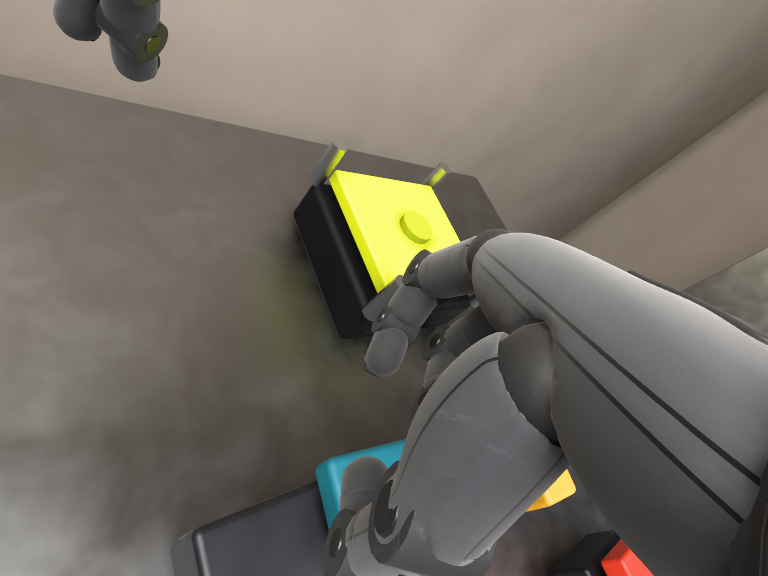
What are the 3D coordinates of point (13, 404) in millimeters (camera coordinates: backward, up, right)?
(-254, -68, -215)

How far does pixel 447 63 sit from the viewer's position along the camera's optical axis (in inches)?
36.38

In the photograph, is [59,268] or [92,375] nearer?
[92,375]

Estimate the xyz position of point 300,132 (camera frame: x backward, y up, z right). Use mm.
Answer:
(-936, 332, -179)

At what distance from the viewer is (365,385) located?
407 millimetres

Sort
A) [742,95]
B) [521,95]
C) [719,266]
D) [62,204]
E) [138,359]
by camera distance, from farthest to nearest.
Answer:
[719,266]
[742,95]
[521,95]
[62,204]
[138,359]

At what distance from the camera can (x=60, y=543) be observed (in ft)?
0.771

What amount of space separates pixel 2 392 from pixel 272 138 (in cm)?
36.9

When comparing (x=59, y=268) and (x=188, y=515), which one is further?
(x=59, y=268)

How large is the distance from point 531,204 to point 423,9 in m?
1.083

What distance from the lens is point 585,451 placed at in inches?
2.61

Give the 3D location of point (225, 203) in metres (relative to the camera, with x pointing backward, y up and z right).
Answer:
(-0.426, 0.082, -0.154)

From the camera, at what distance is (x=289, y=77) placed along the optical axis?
2.650ft

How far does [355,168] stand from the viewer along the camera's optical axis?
0.589 metres

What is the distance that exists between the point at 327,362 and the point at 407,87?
744 millimetres

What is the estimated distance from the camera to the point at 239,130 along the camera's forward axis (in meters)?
0.495

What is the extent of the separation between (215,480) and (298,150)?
38.6cm

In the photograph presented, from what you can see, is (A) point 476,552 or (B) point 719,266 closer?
(A) point 476,552

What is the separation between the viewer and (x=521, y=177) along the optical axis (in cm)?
149.9

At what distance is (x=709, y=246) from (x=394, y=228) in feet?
6.238

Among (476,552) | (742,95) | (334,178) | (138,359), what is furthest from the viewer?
(742,95)

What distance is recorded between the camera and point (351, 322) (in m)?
0.397

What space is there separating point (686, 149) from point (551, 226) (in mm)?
604
